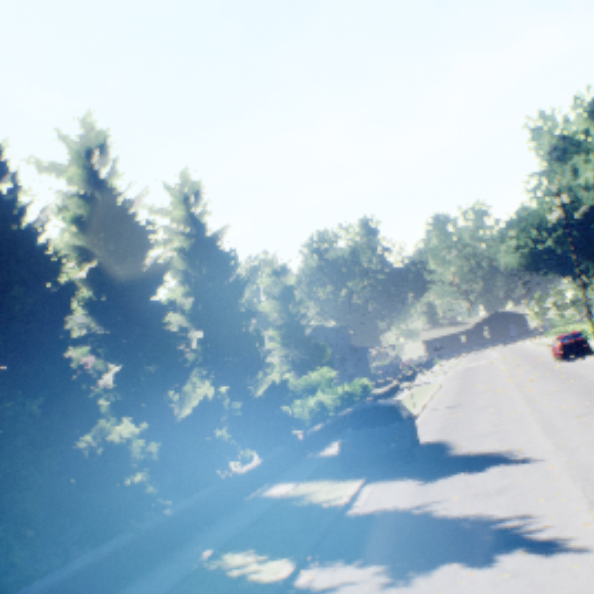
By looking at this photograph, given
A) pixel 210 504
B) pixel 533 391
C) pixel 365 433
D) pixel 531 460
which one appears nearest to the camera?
pixel 531 460

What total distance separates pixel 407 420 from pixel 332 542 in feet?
27.3

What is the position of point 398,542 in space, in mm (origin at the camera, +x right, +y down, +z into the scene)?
(1596, 3928, 10957)

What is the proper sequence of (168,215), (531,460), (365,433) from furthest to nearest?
(168,215) → (365,433) → (531,460)

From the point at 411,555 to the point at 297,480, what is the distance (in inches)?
393

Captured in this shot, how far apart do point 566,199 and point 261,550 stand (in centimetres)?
6388

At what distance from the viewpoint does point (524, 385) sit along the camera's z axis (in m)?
34.2

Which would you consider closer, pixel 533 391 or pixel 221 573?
pixel 221 573

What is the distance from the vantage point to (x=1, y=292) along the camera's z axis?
13.5 metres

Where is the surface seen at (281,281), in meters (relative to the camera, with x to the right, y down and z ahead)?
(-1.68, -1.16, 70.57)

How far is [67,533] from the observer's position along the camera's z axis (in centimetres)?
1365

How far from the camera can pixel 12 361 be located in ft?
44.0

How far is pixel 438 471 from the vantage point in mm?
16435

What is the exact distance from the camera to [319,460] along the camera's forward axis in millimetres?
23154

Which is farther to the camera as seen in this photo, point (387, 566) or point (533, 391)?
point (533, 391)

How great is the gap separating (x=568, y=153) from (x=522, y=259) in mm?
11942

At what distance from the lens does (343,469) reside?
61.9ft

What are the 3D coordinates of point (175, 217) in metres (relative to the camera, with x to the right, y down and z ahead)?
(-4.26, -2.62, 24.68)

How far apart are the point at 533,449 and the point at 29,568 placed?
1227 cm

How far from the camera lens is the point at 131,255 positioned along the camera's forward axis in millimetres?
18215

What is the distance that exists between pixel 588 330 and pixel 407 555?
194 feet

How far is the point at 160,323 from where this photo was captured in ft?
58.2
